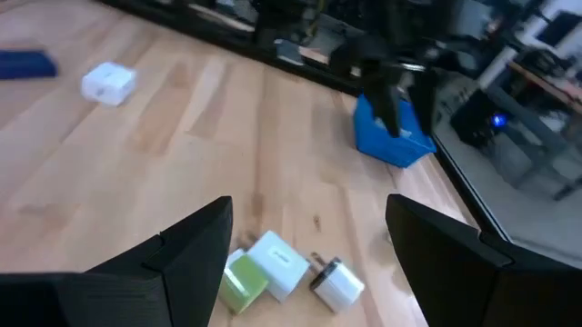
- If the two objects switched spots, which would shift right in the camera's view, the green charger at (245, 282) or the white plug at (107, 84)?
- the white plug
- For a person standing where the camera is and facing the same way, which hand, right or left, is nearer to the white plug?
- left
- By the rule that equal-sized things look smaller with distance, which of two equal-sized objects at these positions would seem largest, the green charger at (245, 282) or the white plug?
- the green charger
